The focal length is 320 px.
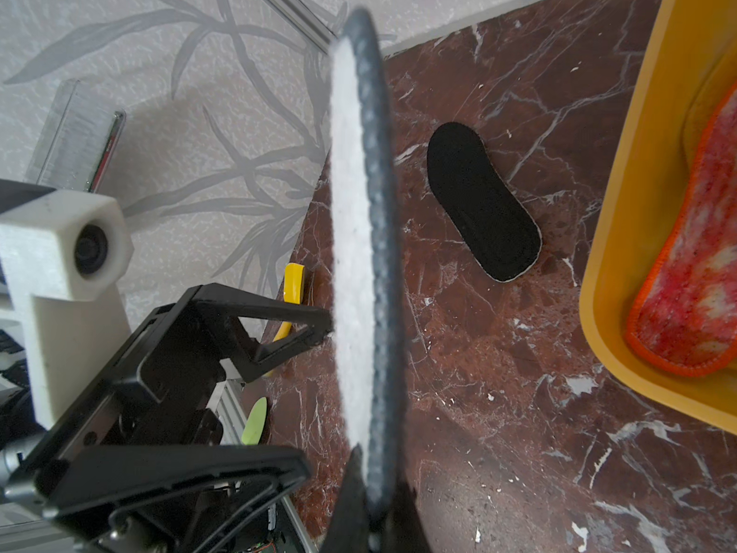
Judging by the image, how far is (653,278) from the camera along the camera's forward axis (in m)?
0.221

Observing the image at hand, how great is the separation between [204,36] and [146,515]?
0.678 m

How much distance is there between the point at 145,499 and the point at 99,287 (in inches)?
2.90

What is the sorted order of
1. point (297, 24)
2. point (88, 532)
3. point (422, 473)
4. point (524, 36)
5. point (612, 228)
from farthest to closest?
1. point (297, 24)
2. point (524, 36)
3. point (422, 473)
4. point (612, 228)
5. point (88, 532)

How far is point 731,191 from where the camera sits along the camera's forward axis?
0.668ft

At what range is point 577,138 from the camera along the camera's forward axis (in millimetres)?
308

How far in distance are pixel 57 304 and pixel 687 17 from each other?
1.297 feet

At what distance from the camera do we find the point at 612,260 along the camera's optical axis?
0.213 m

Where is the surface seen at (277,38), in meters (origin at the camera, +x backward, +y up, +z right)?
(-0.623, 0.433, -0.178)

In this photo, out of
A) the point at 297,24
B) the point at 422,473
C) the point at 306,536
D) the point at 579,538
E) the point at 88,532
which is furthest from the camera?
the point at 297,24

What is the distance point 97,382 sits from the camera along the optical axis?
14.3cm

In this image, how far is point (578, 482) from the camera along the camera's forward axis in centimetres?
24.5

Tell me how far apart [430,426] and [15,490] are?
314 mm

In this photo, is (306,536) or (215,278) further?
(215,278)

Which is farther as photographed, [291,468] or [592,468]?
[592,468]

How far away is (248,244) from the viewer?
69.5cm

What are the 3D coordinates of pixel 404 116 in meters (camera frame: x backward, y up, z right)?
(-0.510, 0.240, 0.057)

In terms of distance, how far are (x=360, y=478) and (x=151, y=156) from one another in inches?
25.89

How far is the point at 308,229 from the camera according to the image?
64.3 centimetres

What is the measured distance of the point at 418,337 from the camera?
38.6 cm

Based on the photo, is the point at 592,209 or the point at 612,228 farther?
the point at 592,209

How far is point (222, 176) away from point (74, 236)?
1.909 ft

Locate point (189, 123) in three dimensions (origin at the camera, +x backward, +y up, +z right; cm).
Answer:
(-57.8, 25.8, -32.4)
